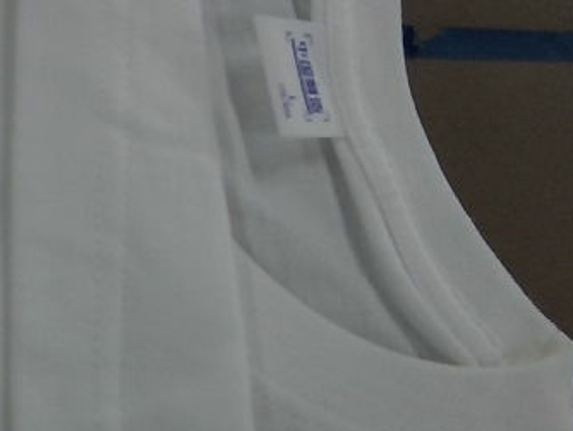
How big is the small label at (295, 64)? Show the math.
Real size ~ 3.0 cm
Endpoints: (286, 18), (310, 136)
Size in pixels = sqrt((310 - 286)**2 + (136 - 18)**2) = 120 px
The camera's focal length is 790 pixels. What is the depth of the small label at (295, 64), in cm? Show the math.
Depth = focal length * real size / size in pixels = 790 * 3.0 / 120 = 19.8 cm
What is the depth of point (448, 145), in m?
0.217
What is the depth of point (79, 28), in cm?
17.2
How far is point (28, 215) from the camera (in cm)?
15.7
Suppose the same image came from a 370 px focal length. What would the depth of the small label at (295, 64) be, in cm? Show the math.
Depth = focal length * real size / size in pixels = 370 * 3.0 / 120 = 9.2 cm
